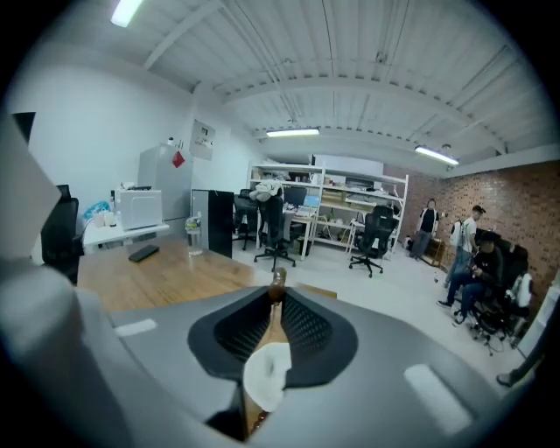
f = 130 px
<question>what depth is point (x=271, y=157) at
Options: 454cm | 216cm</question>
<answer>454cm</answer>
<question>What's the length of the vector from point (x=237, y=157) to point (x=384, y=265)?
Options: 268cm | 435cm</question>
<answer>435cm</answer>
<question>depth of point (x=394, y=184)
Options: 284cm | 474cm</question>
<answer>284cm</answer>
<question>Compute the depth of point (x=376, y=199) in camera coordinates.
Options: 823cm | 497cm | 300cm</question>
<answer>300cm</answer>
